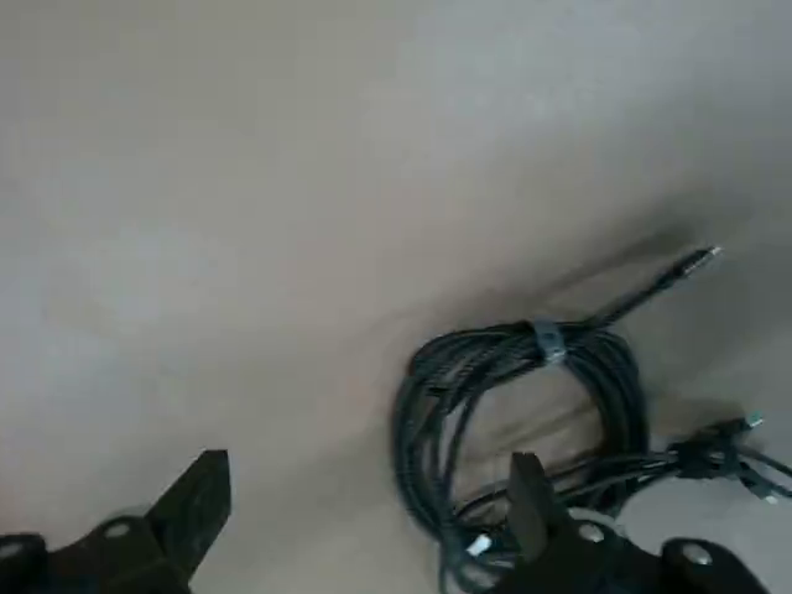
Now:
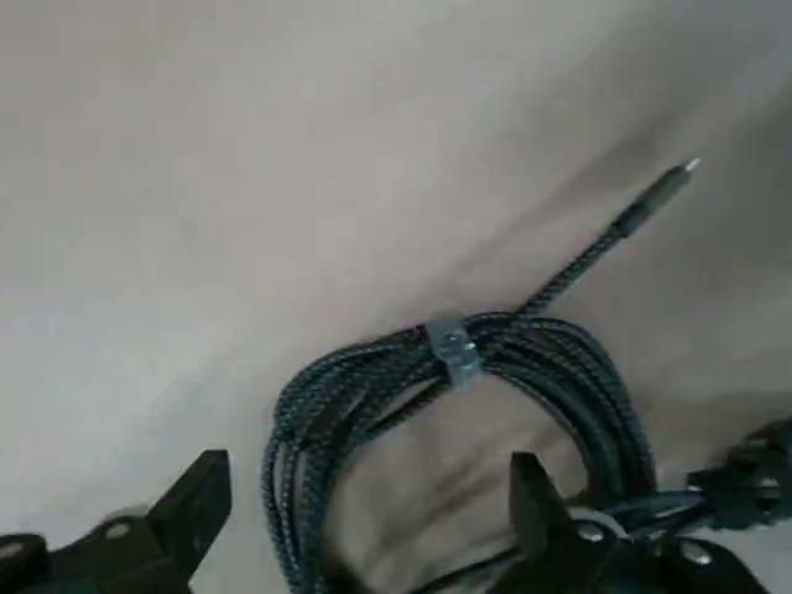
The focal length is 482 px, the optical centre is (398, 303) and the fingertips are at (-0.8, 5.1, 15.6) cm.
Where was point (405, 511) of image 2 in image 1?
[480, 444]
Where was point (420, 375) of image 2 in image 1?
[516, 354]
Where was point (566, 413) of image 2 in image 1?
[601, 395]
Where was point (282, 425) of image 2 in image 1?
[416, 373]
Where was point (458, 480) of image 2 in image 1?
[521, 428]
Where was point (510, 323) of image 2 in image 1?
[582, 331]
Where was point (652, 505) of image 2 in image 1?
[644, 459]
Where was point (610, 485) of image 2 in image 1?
[620, 444]
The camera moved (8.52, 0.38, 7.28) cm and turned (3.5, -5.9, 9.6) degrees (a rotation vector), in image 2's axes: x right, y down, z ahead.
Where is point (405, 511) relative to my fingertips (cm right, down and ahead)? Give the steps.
Same point in image 1: (480, 444)
Lens distortion: small
Without the rotation = (480, 444) rotated by (-3.5, 5.9, -9.6) degrees = (560, 460)
Parallax in x = 560 − 405 = 155 px
Pixels from centre = 560 − 398 = 162 px
Depth = (focal length × move right − pixels from centre × move ahead) / parallax = (482 × 8.52 − 162 × 7.28) / 155 = (4106.64 − 1179.36) / 155 = 2927.28 / 155 = 18.9 cm
Right of the camera = (x − centre x) × depth / focal length = (405 − 398) × 18.9 / 482 = 0.3 cm
Down from the camera = (y − centre y) × depth / focal length = (511 − 303) × 18.9 / 482 = 8.2 cm
From the fingertips = (right, down, depth) − fingertips = (0.3, 8.2, 18.9) − (-0.8, 5.1, 15.6) = (1.1, 3.1, 3.3) cm
Between the fingers? no
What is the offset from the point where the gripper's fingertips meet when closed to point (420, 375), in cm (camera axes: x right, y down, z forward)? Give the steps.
Same point in image 1: (516, 354)
Lens distortion: small
Without the rotation = (516, 354) rotated by (-3.5, 5.9, -9.6) degrees = (581, 360)
Parallax in x = 581 − 420 = 161 px
Pixels from centre = 581 − 398 = 183 px
Depth = (focal length × move right − pixels from centre × move ahead) / parallax = (482 × 8.52 − 183 × 7.28) / 161 = (4106.64 − 1332.24) / 161 = 2774.4 / 161 = 17.2 cm
Right of the camera = (x − centre x) × depth / focal length = (420 − 398) × 17.2 / 482 = 0.8 cm
Down from the camera = (y − centre y) × depth / focal length = (375 − 303) × 17.2 / 482 = 2.6 cm
From the fingertips = (right, down, depth) − fingertips = (0.8, 2.6, 17.2) − (-0.8, 5.1, 15.6) = (1.6, -2.5, 1.6) cm
Between the fingers? no
